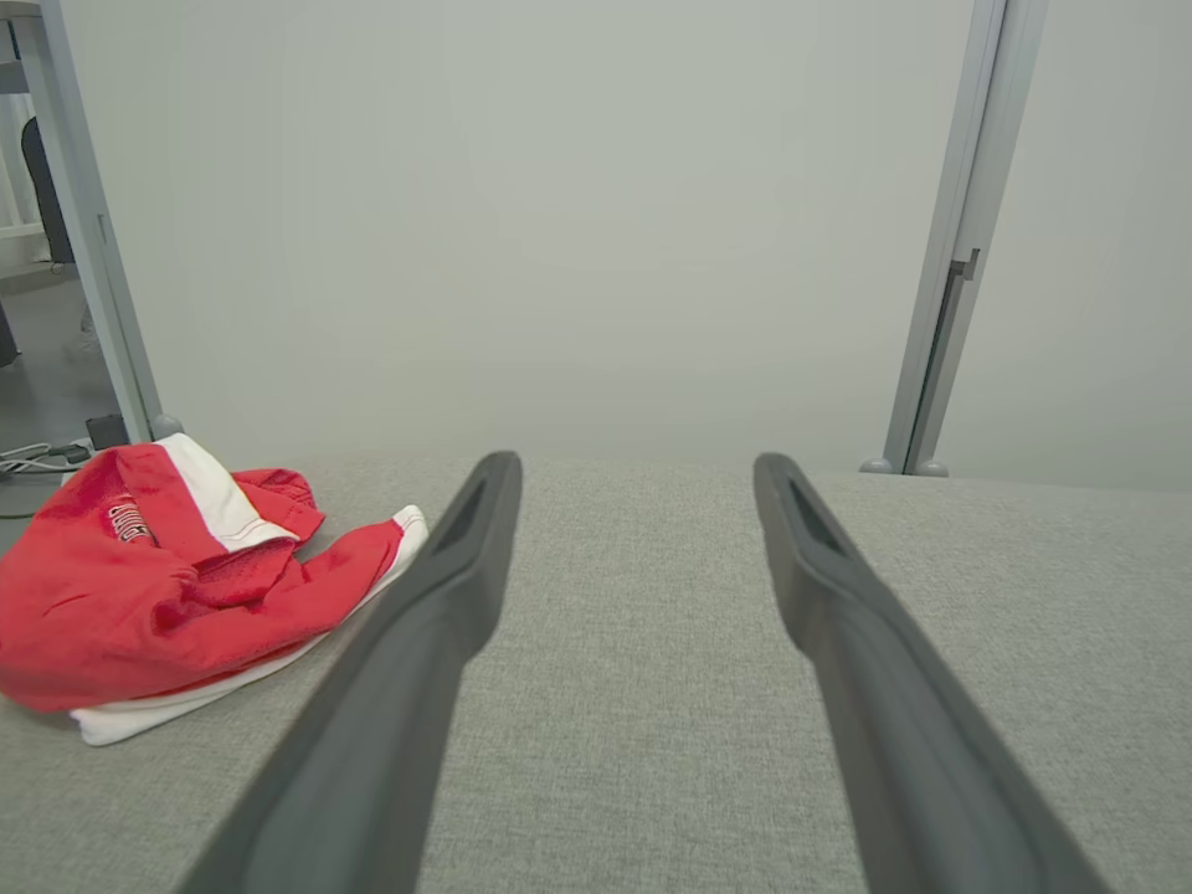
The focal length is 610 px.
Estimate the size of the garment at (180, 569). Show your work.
Real size ~ 16.9 cm
Opposite edges: (21, 703), (296, 474)
Apparent size = sqrt((296 - 21)**2 + (703 - 474)**2) = 358 px
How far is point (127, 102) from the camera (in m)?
0.67
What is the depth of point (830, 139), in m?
0.63
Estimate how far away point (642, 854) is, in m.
0.20
